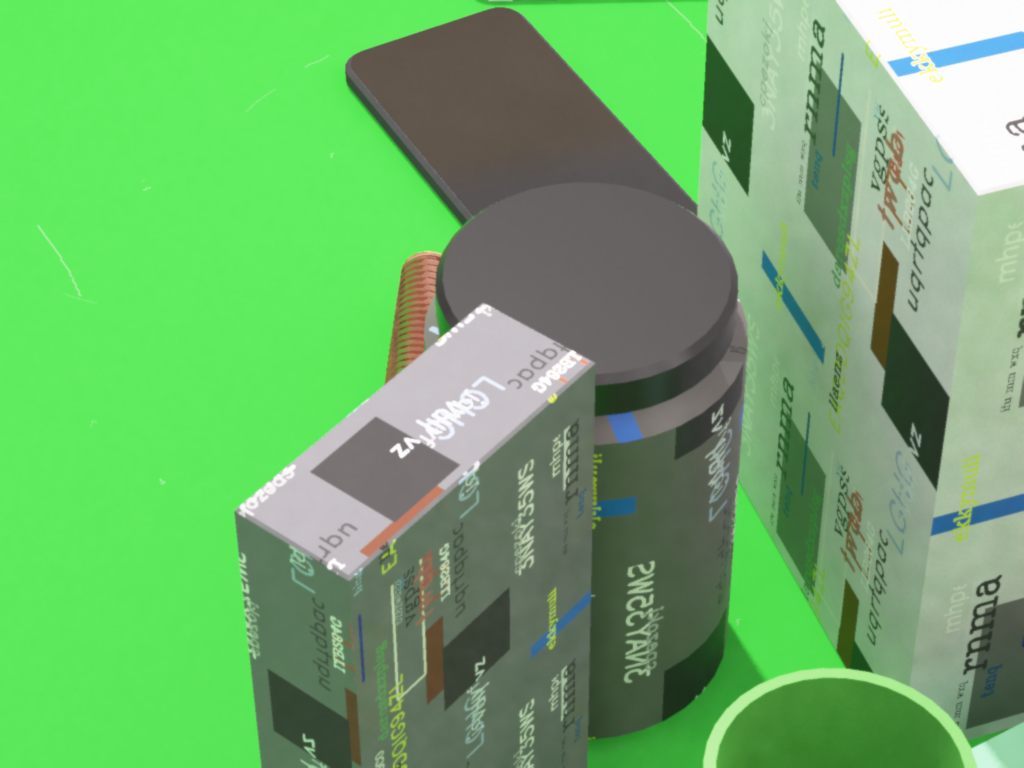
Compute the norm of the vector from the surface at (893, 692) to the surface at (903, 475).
3.1in
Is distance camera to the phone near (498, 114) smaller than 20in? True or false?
false
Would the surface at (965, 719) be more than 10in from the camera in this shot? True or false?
true
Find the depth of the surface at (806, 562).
33.5in
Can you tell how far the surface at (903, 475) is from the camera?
29.9in
